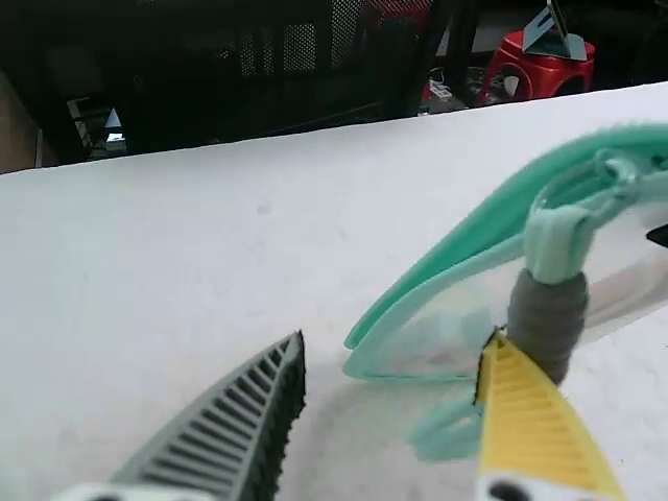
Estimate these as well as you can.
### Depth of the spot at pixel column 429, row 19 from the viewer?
62.8 cm.

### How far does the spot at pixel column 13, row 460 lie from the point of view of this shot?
26.3 cm.

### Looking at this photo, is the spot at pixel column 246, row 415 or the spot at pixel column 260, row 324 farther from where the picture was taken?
The spot at pixel column 260, row 324.

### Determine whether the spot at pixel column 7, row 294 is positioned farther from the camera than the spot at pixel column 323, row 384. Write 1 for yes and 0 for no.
1

